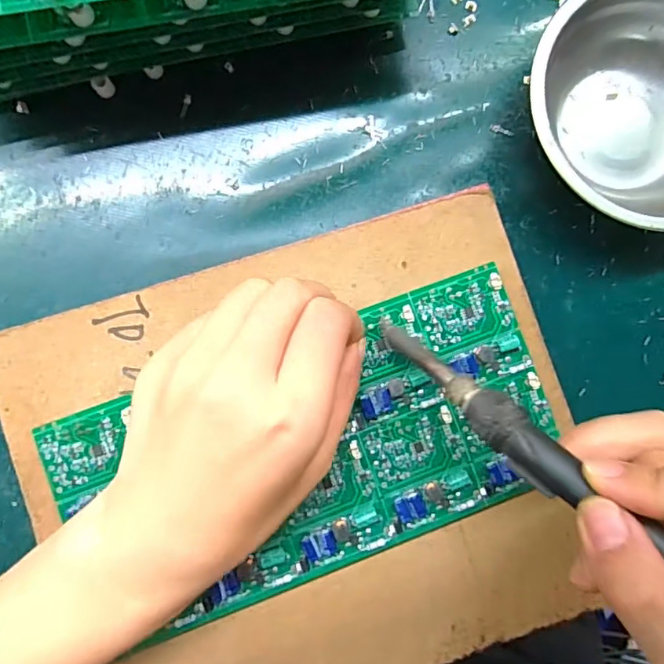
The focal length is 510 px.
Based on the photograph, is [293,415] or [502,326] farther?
[502,326]

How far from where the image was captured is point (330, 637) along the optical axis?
0.832ft

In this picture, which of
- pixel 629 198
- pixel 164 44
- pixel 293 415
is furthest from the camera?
pixel 629 198

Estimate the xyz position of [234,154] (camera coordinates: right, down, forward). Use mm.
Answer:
(-51, -95, 271)

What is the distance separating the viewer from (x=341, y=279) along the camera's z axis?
0.838ft

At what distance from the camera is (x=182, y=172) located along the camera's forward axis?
0.271 meters

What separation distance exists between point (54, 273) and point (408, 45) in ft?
0.735

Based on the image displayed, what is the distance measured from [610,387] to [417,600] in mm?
149

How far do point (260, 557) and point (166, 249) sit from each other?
157mm

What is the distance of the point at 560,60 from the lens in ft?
0.844

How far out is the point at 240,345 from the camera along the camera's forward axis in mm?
178

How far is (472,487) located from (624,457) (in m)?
0.078

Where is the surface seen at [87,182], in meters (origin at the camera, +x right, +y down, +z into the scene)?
(-0.126, -0.078, 0.270)

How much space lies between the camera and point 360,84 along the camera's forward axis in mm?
272

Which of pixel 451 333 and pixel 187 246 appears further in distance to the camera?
pixel 187 246

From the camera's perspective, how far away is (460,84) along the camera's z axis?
27.4 centimetres

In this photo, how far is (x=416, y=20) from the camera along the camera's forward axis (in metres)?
0.274

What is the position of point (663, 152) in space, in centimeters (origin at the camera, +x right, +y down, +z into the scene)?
(18.1, -9.8, 26.7)

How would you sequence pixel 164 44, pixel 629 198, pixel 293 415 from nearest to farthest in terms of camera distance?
pixel 293 415 < pixel 164 44 < pixel 629 198

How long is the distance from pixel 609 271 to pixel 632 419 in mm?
119

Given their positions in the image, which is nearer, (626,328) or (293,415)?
(293,415)

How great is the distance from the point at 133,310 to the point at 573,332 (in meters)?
0.228

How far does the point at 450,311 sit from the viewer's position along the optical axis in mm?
243
